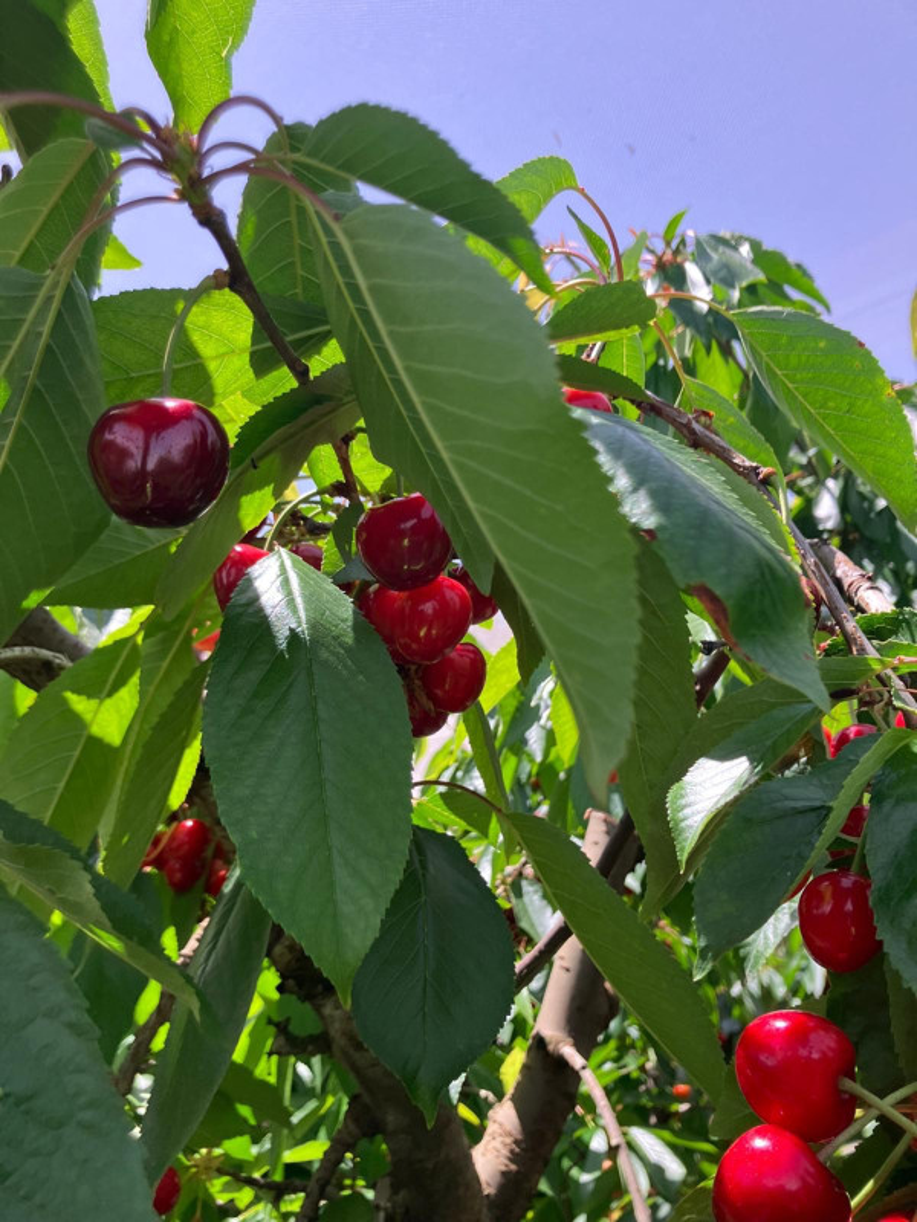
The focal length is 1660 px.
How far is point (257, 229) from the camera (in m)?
0.409
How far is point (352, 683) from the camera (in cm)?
34.1
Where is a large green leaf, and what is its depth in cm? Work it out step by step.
Position in the image: (488, 445)
Edges: (364, 211), (625, 733)
Apparent span = sqrt((625 - 364)^2 + (733 - 211)^2) = 584 px
Real span: about 9.8 cm
Distance = focal length * real span / apparent span = 1660 * 9.8 / 584 = 27.9 cm
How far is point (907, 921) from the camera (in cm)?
31.8
